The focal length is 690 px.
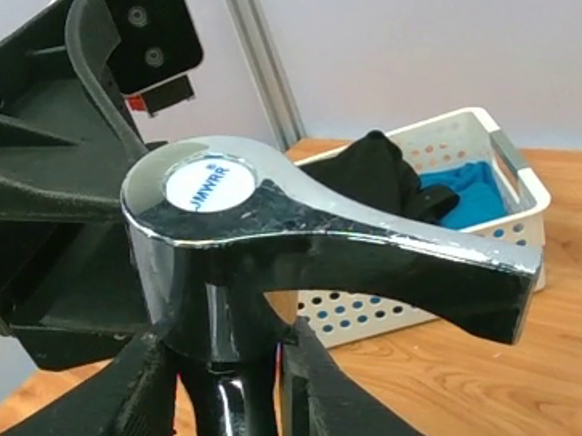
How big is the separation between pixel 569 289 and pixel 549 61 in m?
0.261

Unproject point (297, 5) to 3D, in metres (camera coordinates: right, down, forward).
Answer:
(0.007, -0.262, 0.863)

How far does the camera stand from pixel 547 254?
60.0 cm

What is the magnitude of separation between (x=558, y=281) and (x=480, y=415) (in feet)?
0.496

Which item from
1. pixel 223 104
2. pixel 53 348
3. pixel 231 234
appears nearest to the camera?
pixel 231 234

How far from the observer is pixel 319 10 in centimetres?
84.6

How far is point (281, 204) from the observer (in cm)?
11.2

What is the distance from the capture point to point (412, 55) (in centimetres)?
79.9

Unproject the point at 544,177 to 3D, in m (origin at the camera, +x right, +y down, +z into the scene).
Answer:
(0.253, -0.040, 0.702)

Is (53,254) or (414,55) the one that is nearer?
(53,254)

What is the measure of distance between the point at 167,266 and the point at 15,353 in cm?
67.0

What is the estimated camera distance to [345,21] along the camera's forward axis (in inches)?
32.75

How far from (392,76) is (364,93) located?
51mm

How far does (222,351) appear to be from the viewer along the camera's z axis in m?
0.118

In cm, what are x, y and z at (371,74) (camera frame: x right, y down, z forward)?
(9.7, -17.4, 85.2)

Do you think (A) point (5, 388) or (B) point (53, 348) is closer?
(B) point (53, 348)

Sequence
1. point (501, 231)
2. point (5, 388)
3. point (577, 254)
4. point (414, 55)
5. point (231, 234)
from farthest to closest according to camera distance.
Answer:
point (414, 55) > point (5, 388) > point (577, 254) > point (501, 231) > point (231, 234)

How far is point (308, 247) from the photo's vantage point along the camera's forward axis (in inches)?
4.27

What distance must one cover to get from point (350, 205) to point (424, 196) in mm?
521

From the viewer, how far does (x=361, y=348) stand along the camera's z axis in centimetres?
57.4

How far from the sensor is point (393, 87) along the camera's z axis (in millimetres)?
842

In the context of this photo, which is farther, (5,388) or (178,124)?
(178,124)

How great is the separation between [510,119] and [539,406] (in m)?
0.386
